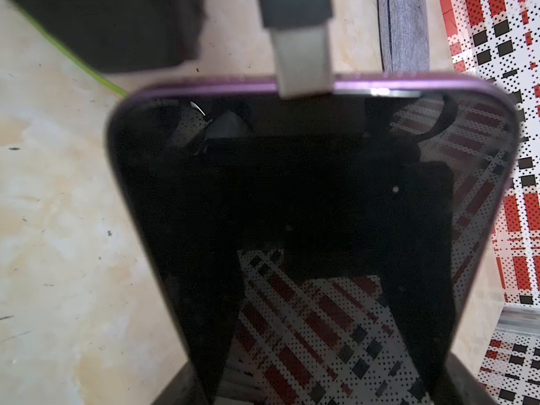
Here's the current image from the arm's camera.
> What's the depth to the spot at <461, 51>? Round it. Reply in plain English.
That's 51 centimetres.
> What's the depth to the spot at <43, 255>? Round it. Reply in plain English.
That's 16 centimetres.
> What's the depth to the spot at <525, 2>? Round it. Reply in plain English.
That's 42 centimetres.
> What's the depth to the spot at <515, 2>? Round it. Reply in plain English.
That's 43 centimetres.
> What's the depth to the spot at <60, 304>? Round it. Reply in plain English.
That's 16 centimetres.
